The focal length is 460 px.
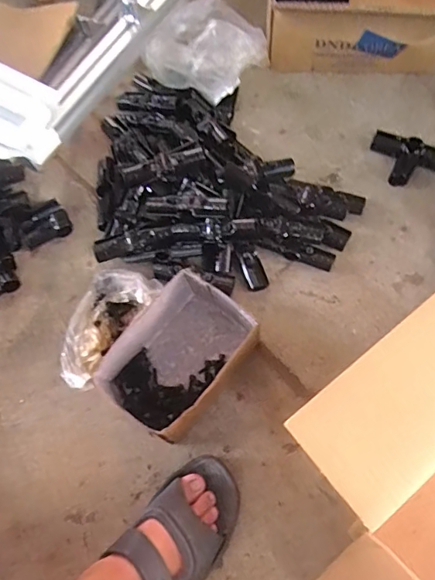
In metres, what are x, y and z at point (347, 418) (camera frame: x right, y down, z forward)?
(0.139, 0.138, 0.495)

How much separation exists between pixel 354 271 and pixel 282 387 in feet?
0.711

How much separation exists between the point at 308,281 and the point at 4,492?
0.538 m

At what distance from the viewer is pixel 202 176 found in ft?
2.452

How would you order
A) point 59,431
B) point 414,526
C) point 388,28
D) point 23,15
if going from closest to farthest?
point 414,526 → point 59,431 → point 388,28 → point 23,15

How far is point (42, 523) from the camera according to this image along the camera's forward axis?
621mm

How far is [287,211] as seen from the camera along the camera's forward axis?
729 mm

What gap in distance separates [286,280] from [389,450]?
31.4 cm

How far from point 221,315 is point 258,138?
13.62 inches

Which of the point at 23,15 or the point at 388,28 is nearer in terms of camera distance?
the point at 388,28

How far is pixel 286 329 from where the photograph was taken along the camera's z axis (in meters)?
0.691

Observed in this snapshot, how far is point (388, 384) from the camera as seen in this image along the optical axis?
507 millimetres

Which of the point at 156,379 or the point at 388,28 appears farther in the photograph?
the point at 388,28

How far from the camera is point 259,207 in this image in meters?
0.732

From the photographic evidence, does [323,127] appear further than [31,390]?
Yes

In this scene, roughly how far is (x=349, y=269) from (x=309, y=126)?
299mm

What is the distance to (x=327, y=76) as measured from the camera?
35.58 inches

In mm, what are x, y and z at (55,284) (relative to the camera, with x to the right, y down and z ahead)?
(-267, -9, 755)

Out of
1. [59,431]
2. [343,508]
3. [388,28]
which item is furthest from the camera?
[388,28]

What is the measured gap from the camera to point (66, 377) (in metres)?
0.652

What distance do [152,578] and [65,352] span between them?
0.324m

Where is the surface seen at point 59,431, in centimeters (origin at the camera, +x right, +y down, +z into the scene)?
(-22.9, 20.6, 66.5)

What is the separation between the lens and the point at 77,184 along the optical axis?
2.703 feet
